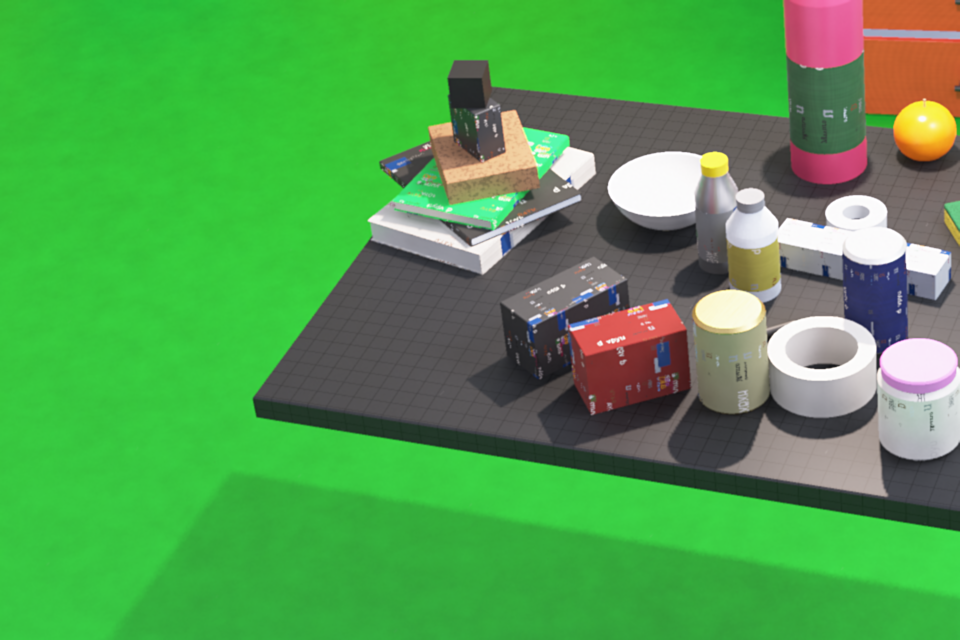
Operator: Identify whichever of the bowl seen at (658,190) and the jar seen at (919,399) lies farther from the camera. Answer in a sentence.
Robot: Of the bowl seen at (658,190) and the jar seen at (919,399), the one with the larger depth is the bowl.
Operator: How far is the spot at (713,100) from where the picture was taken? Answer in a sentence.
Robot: Looking through the camera, the spot at (713,100) is about 4.67 m away.
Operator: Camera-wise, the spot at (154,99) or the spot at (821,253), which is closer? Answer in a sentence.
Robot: Looking at the spot at (154,99) and the spot at (821,253), what sits nearer the lens is the spot at (821,253).
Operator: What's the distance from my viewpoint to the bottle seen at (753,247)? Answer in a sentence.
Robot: The camera sees the bottle seen at (753,247) at a depth of 2.72 m.
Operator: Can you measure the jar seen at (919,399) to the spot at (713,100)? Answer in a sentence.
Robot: The jar seen at (919,399) and the spot at (713,100) sit about 2.25 m from each other.
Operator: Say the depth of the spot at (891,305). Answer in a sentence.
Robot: The range from the camera to the spot at (891,305) is 2.62 m.
